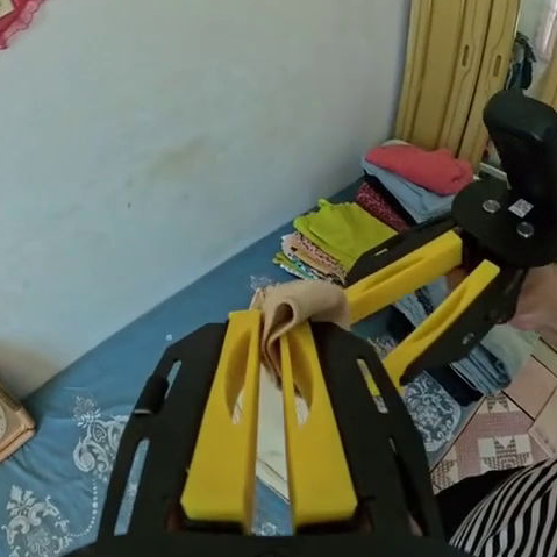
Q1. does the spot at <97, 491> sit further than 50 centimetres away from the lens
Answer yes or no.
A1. yes

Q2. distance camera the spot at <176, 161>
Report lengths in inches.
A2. 32.7 inches

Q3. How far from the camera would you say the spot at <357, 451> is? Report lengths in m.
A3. 0.069 metres

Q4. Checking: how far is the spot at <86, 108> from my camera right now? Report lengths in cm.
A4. 59.7 centimetres

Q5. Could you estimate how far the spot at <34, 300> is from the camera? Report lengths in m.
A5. 0.729 metres

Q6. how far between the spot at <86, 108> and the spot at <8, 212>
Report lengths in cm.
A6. 28.6 centimetres

